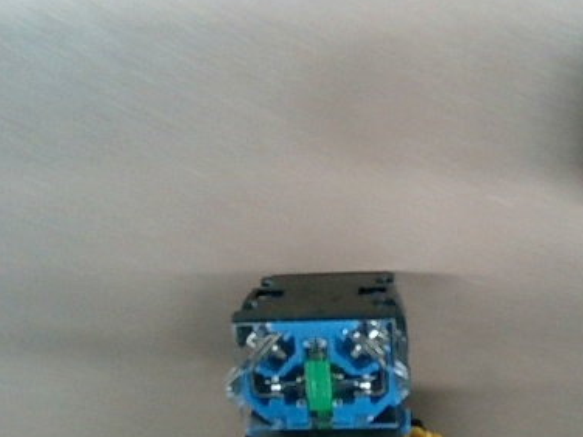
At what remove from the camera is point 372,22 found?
4.98 inches

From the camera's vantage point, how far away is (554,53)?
121 millimetres

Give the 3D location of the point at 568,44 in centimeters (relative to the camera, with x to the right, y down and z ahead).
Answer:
(5.8, -3.7, 12.0)

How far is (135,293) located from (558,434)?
113 mm

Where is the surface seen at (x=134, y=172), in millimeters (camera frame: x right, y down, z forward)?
(-36, -10, 145)

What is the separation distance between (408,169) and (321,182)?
0.065ft

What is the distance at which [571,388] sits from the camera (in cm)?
14.0

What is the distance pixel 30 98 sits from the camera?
14.5cm

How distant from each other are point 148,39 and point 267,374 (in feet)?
0.25

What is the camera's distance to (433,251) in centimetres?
13.7

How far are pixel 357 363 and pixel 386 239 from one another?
3.5 centimetres

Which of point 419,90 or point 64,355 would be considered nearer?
point 419,90

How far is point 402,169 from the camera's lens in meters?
0.13

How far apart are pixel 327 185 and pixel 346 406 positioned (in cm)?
4.9

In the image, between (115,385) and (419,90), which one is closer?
(419,90)

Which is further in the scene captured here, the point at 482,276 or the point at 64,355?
the point at 64,355

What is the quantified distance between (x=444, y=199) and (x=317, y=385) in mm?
50

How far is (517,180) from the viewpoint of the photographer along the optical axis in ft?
0.42

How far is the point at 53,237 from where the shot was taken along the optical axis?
153 mm

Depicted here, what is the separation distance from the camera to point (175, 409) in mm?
161

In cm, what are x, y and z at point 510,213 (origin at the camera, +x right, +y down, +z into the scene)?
(5.0, -0.1, 13.2)
